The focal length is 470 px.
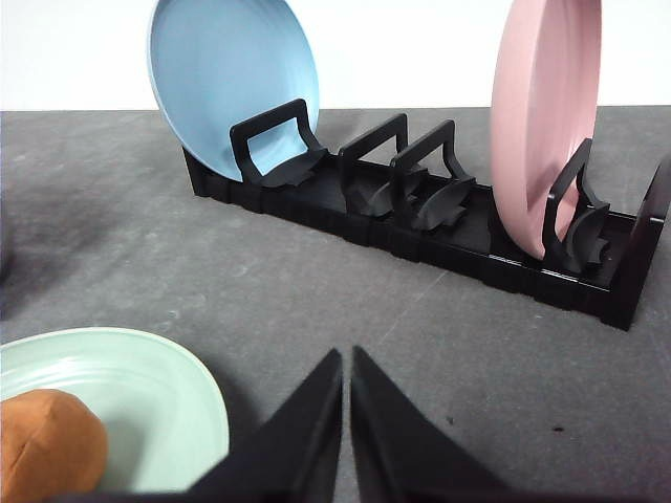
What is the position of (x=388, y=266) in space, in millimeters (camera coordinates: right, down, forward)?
(34, 13, 367)

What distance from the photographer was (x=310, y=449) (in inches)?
3.05

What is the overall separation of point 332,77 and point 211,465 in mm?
590

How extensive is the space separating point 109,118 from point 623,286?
732 millimetres

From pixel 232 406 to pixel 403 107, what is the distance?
54.8 cm

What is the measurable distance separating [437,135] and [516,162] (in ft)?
0.50

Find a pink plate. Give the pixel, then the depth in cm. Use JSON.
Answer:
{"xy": [545, 116], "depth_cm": 36.2}

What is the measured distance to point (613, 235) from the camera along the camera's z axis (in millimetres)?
369

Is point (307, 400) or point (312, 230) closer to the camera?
point (307, 400)

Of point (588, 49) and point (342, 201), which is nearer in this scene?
point (588, 49)

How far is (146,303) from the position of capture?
34.5cm

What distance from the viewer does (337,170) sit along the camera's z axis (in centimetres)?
50.9

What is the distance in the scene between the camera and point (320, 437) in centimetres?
8.2

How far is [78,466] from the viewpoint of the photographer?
0.20 m

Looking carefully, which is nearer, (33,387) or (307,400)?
(307,400)

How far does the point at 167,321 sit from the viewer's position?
32.7 cm

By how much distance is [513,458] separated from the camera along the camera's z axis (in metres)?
0.23

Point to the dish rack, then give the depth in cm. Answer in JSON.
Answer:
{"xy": [418, 210], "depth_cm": 40.5}

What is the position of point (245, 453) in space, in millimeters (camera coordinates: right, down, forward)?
(-16, 33, 76)
